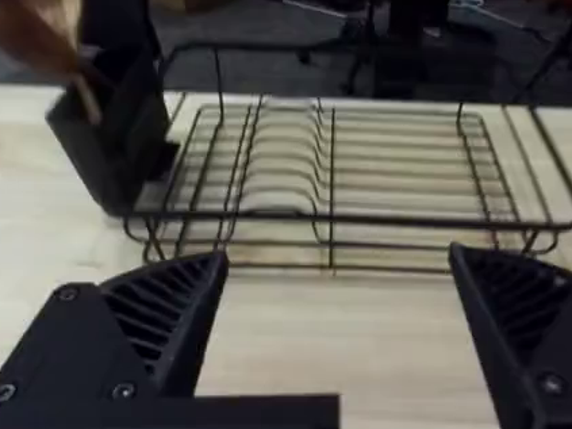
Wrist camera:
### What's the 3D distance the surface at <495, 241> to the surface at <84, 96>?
~41.9 cm

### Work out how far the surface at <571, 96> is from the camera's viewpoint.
~239.8 cm

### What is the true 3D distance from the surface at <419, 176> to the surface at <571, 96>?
~231.7 cm

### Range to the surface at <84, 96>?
~47.7 cm

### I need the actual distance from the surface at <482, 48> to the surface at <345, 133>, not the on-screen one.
~258.7 cm

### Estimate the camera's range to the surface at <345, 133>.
~63.1 cm

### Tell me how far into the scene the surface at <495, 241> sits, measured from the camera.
~48.1 cm

